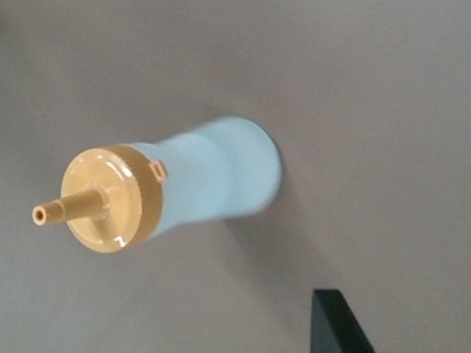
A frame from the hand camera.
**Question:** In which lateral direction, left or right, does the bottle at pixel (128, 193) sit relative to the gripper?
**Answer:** Pretty sure it's left.

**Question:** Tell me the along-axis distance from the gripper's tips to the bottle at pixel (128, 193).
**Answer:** It's 106 millimeters.

